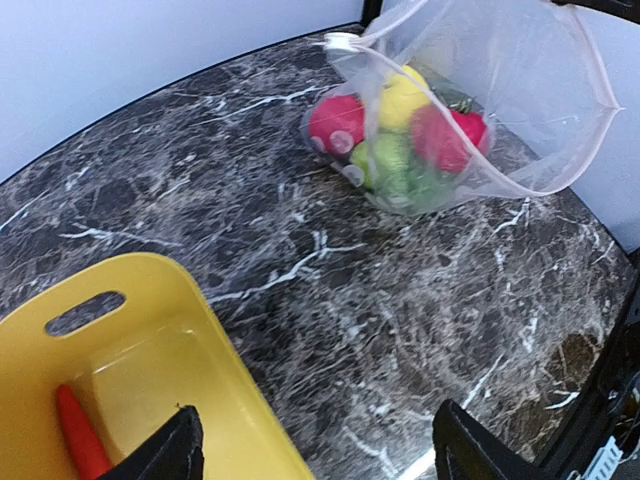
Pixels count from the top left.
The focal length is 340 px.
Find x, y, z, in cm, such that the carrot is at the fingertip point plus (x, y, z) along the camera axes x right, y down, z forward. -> [-20.3, 13.0, 12.7]
